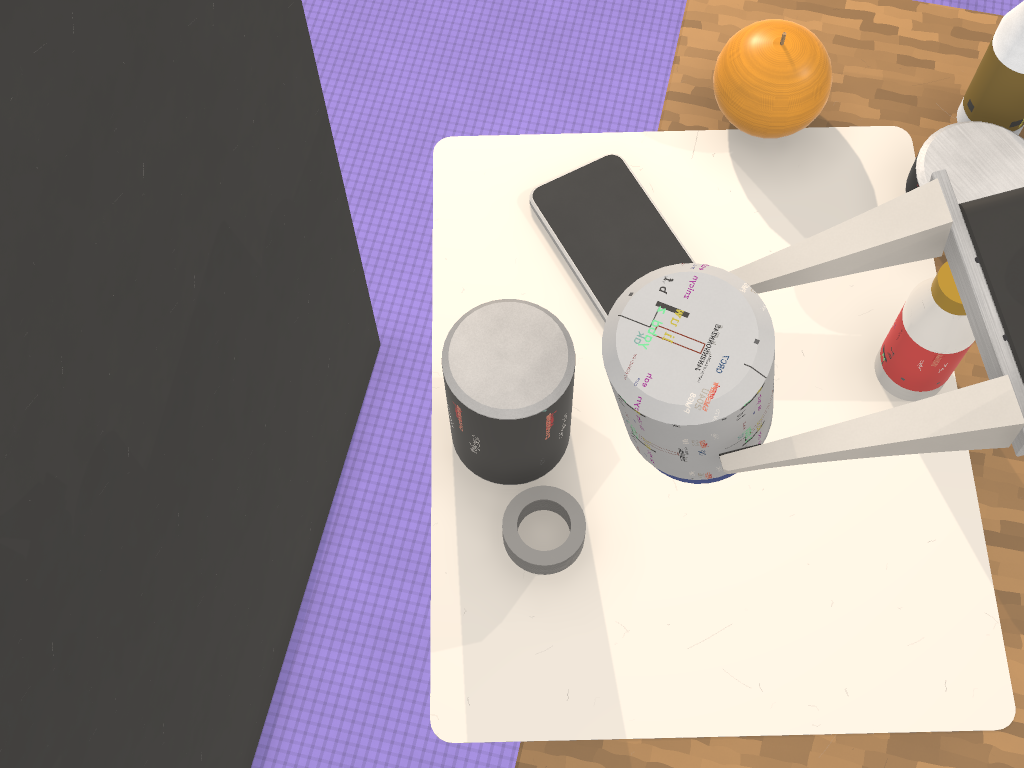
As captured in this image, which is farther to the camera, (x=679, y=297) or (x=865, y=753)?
(x=865, y=753)

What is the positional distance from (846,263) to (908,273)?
347mm

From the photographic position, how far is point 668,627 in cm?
76.1

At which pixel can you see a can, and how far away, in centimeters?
[509,390], 70.5 centimeters

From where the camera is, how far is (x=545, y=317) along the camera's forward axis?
0.724 meters

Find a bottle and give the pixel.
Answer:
(925,340)

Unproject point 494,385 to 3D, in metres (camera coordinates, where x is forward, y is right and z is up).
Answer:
(0.707, -0.010, -0.001)

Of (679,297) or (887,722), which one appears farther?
(887,722)

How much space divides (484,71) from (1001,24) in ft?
3.881

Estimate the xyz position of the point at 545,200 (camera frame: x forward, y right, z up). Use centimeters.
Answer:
(87.6, 2.3, 12.4)

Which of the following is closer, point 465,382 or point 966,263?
point 966,263

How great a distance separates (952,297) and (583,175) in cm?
27.2

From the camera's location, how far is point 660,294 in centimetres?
48.9

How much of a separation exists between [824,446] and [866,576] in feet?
0.956

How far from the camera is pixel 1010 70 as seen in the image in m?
0.834

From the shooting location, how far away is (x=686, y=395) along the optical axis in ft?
1.560

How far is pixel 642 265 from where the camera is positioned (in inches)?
33.63

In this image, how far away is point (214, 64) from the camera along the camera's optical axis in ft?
3.181

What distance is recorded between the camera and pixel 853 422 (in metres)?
0.509
